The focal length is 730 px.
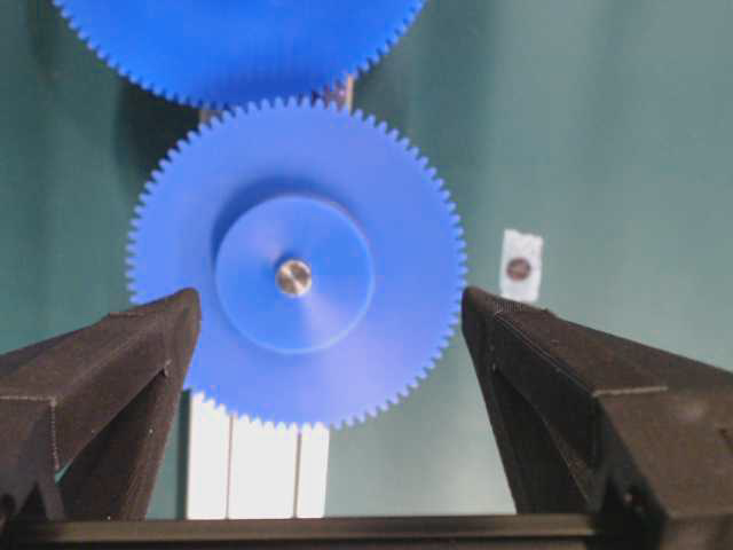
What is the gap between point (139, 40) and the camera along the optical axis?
0.26 meters

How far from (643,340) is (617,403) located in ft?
0.87

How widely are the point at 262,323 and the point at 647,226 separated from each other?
195mm

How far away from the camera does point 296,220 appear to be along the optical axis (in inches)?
8.72

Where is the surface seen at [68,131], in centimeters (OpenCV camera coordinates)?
(-12.5, -6.1, 31.9)

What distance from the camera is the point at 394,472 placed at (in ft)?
1.10

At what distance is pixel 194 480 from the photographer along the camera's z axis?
328mm

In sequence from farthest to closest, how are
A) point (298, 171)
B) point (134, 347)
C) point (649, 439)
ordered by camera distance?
point (298, 171) → point (134, 347) → point (649, 439)

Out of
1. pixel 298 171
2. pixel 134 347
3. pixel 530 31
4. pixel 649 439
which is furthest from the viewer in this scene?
pixel 530 31

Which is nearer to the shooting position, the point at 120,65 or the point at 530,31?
the point at 120,65

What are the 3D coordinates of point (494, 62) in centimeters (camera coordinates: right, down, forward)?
(6.1, -9.0, 31.6)

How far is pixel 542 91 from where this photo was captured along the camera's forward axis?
0.32 m

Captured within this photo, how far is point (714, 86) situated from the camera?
0.32 metres

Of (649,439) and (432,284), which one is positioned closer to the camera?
(649,439)

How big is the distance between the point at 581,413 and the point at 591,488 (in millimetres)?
13

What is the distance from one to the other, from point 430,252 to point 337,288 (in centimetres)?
3.2

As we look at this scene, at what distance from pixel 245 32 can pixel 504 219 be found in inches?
5.47

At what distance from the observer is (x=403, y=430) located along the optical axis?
1.093 ft

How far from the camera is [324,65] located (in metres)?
0.26

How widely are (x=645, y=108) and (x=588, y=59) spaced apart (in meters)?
0.03

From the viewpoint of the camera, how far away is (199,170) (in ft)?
0.74

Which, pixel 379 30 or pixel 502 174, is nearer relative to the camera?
pixel 379 30

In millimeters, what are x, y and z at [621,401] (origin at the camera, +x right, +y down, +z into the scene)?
(35, 17, 96)
